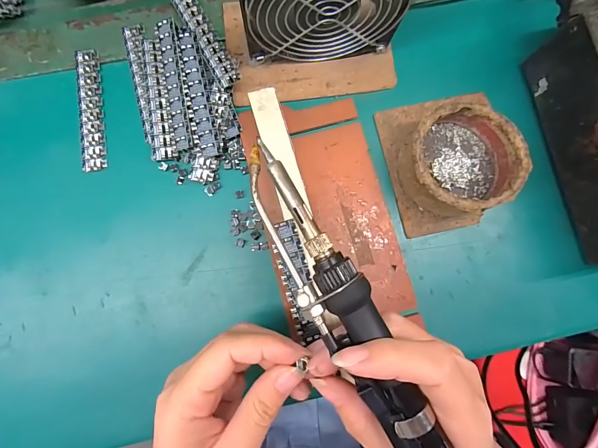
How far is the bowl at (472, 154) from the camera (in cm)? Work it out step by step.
Opposite edges: (413, 155), (530, 156)
Actual size: about 9.1 cm
Size in the image = sqrt((530 - 413)^2 + (156 - 155)^2) = 117 px
Focal length: about 330 px
Depth = focal length * actual size / size in the image = 330 * 9.1 / 117 = 25.7 cm
